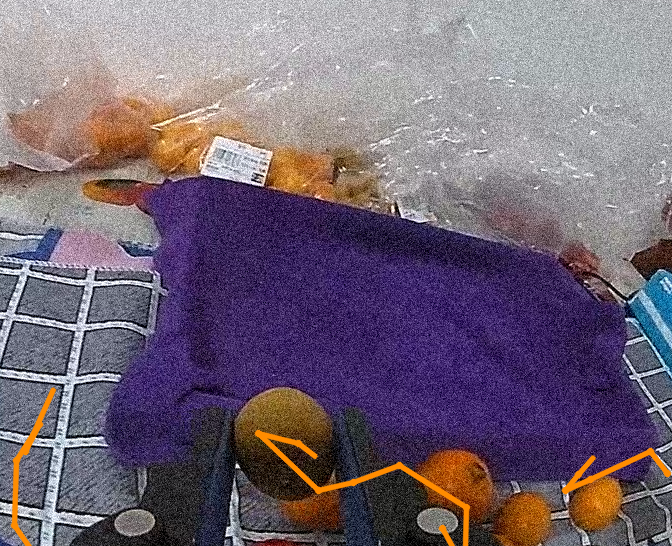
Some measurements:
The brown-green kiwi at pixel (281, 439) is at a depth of 109 millimeters.
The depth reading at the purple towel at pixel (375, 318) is 359 millimeters.
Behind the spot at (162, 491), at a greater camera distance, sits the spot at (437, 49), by 395 millimeters.
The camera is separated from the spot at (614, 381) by 356 millimeters.
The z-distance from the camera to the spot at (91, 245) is 319 millimeters.
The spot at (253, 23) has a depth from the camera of 449 millimeters.
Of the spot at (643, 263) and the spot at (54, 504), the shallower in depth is the spot at (54, 504).
